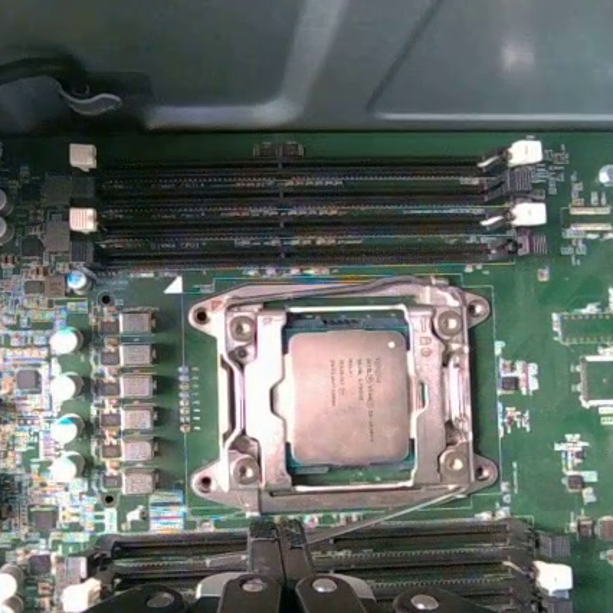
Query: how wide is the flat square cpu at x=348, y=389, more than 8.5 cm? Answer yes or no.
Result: No
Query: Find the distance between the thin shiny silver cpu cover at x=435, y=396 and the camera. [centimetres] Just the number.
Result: 18.7
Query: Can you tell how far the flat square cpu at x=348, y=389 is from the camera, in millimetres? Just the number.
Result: 185
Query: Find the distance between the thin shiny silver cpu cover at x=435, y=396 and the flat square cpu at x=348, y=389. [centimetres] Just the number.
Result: 2.9
